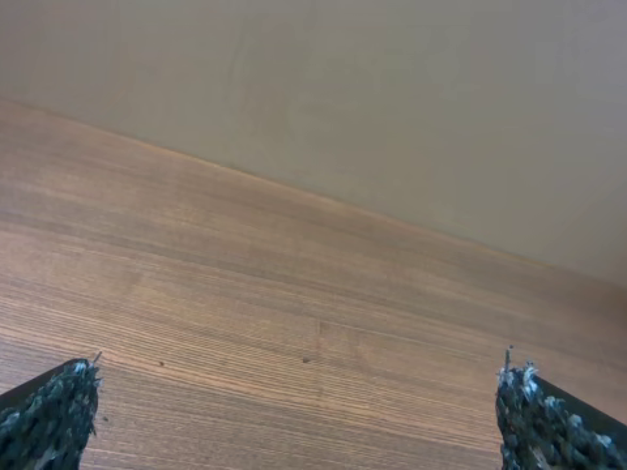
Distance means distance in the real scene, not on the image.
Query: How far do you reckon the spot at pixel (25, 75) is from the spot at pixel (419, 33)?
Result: approx. 0.507 m
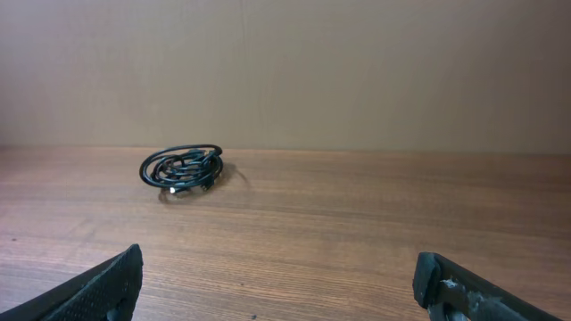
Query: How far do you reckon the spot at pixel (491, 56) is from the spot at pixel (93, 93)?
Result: approx. 0.837 m
